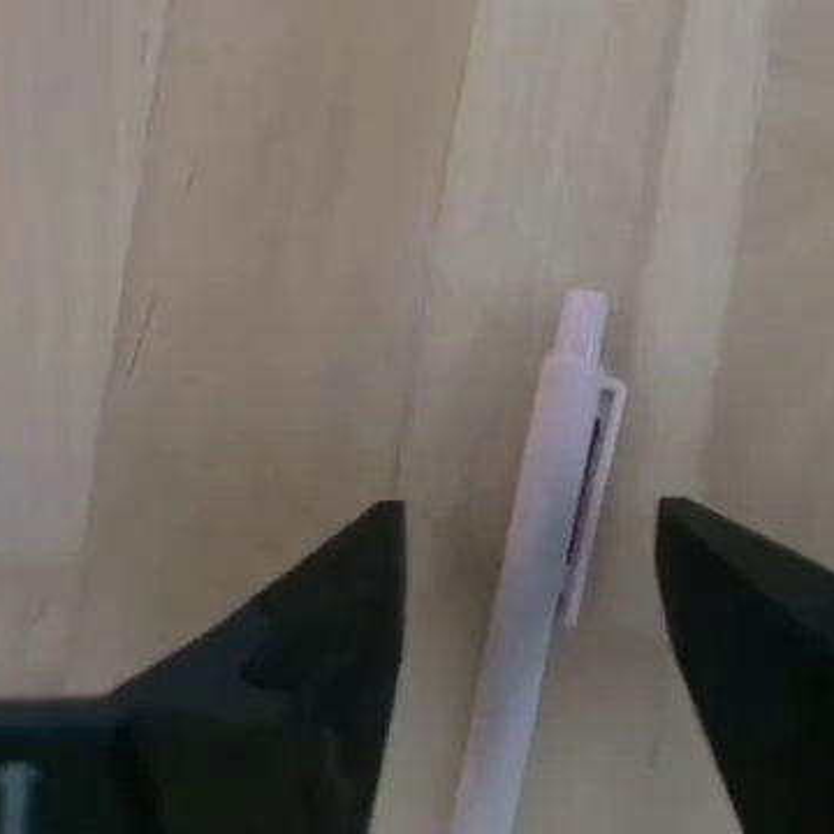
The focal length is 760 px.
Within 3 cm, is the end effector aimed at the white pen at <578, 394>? yes
